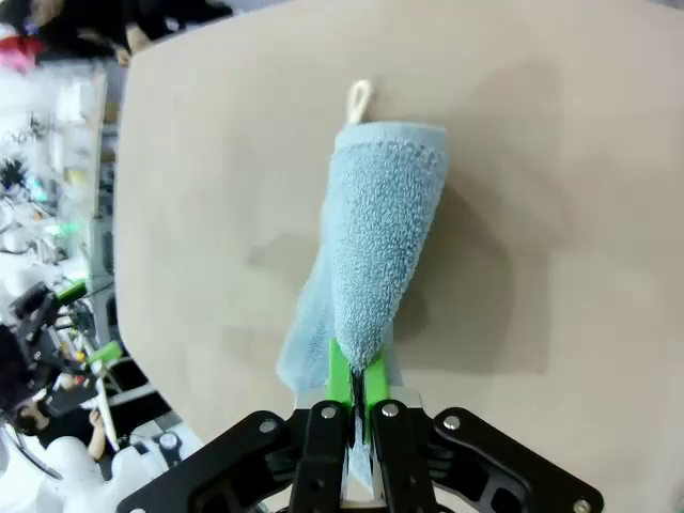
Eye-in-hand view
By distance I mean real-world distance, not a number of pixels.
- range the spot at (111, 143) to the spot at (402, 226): 1639 mm
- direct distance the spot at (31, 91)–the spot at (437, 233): 4689 mm
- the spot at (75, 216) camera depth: 1538 mm
